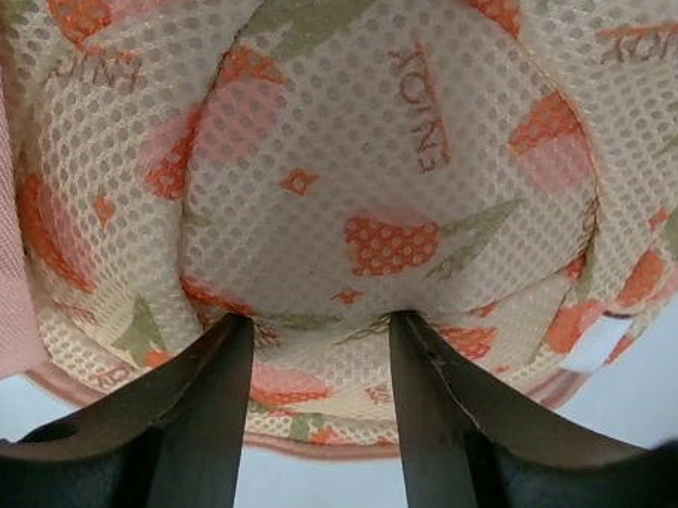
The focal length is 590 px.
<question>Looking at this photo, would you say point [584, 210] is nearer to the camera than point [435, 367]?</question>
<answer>No</answer>
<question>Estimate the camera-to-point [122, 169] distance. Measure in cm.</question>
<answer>It's roughly 11.7 cm from the lens.</answer>
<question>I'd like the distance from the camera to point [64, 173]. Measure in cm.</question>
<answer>Point [64, 173] sits about 12.2 cm away.</answer>
